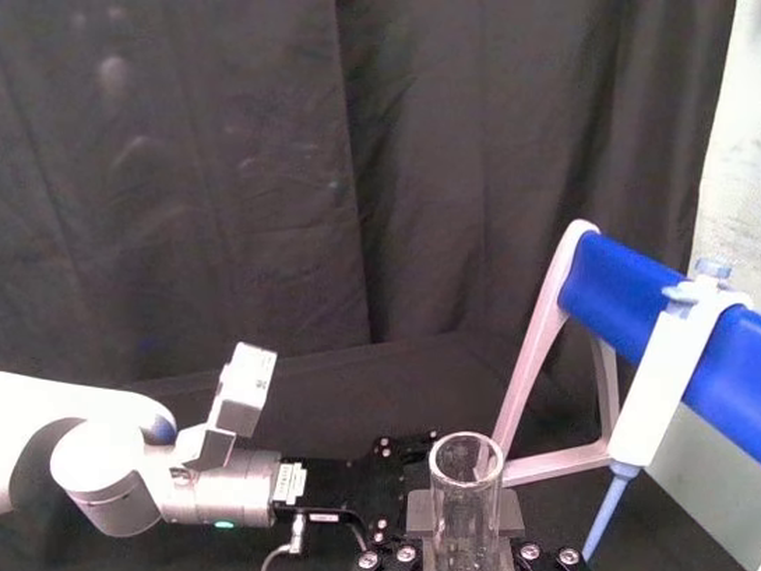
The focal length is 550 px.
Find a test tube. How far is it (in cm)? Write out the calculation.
Location: (467, 460)
Edges: (434, 524), (497, 524)
Size in pixels = 497 - 434 = 63 px
Real size ≈ 1.6 cm
Depth = focal length * real size / size in pixels = 550 * 1.6 / 63 = 14.0 cm
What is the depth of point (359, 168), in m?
0.733
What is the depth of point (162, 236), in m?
0.710
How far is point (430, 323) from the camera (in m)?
0.874
